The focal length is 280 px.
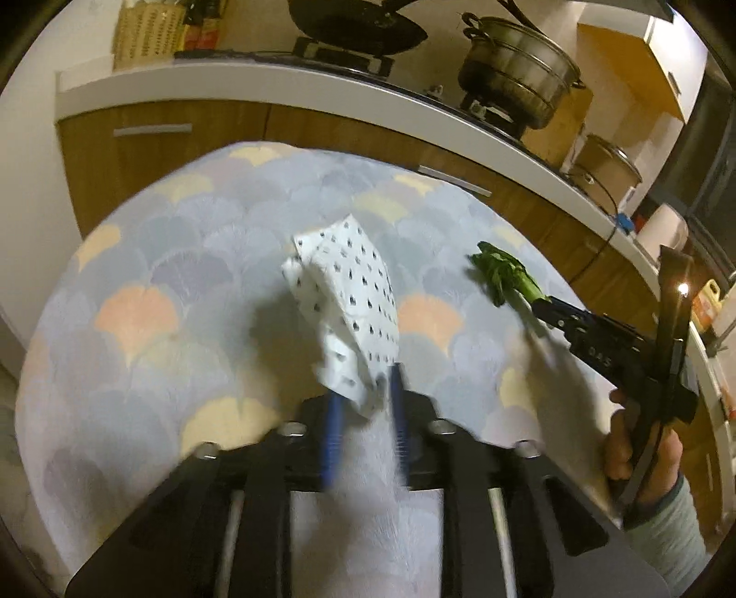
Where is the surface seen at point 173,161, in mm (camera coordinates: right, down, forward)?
(-284, -209, 303)

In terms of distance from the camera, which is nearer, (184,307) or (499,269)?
(184,307)

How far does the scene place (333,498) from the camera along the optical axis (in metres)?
0.110

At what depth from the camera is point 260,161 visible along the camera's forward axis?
25.1 centimetres

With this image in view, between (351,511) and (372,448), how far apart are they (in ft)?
0.118

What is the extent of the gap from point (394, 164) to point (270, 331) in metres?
0.334

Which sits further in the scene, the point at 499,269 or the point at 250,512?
the point at 499,269

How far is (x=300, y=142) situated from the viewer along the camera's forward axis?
0.338 m

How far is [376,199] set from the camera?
28.1cm

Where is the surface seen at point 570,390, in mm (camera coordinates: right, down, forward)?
(192, 82, 210)

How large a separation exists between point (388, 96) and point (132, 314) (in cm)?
36.2

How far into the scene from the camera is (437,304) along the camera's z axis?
21.5 centimetres

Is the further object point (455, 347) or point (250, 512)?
point (455, 347)

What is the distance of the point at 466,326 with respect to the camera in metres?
0.211

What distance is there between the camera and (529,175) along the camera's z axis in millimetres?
401

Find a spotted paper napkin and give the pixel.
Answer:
(349, 313)

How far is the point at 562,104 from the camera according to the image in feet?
2.290

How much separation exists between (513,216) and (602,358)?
414 millimetres
